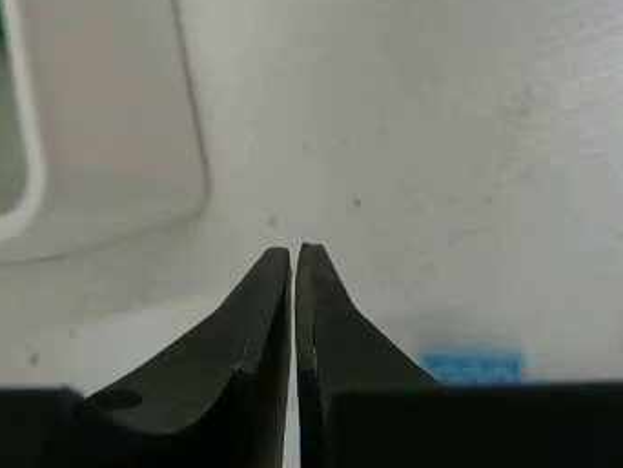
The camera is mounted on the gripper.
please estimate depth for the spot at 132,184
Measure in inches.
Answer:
8.6 inches
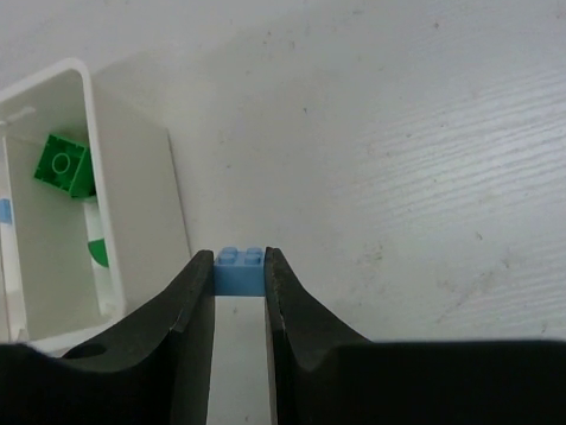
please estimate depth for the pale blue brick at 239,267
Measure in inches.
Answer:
5.6 inches
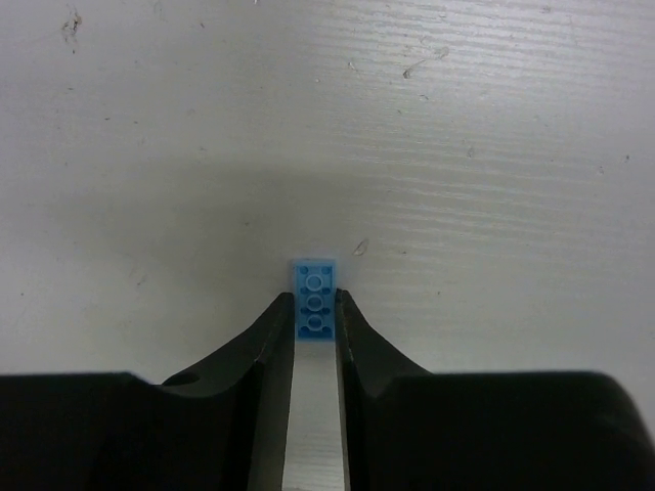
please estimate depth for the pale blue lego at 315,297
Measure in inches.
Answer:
5.8 inches
